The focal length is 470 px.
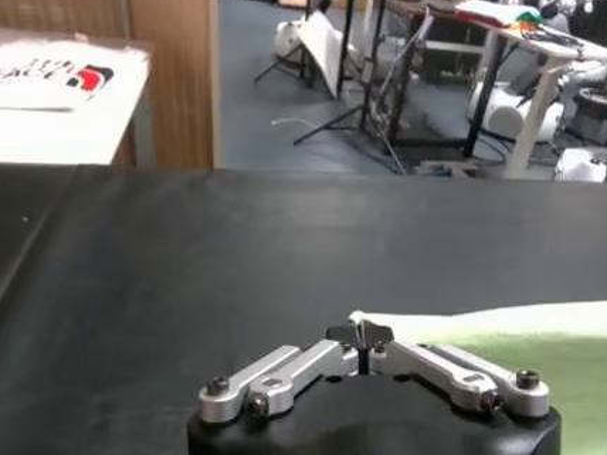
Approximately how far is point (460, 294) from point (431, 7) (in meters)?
1.99

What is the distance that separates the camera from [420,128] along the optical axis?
2.88m

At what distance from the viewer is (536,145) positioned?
2839mm

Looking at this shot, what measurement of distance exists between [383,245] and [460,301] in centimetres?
10.0

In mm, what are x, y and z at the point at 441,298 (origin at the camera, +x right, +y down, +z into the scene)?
(132, 67, 436)

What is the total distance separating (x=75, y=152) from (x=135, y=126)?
0.50 metres

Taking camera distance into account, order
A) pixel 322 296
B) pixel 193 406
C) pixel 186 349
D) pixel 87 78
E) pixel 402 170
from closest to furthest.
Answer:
pixel 193 406, pixel 186 349, pixel 322 296, pixel 87 78, pixel 402 170

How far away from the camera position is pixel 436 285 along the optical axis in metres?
0.45

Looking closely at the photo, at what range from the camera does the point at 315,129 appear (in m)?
2.52

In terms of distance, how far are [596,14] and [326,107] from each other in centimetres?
163.3

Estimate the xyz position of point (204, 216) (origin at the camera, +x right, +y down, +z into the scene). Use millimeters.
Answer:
(-104, -12, 505)

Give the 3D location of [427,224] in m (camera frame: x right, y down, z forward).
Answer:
(0.146, -0.003, 0.535)

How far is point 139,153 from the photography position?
1.12 meters

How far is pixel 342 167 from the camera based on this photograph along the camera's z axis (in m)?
2.33

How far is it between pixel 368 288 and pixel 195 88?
71.9 cm

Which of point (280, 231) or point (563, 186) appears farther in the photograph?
point (563, 186)

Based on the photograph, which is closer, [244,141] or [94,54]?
[94,54]

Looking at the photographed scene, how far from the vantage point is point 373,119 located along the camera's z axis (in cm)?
244.6

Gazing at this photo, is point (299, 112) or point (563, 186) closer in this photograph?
point (563, 186)

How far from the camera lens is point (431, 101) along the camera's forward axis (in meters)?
3.32

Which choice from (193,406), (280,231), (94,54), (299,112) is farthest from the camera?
(299,112)

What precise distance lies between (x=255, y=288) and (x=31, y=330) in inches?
6.83

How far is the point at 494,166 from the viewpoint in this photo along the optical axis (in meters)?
2.52
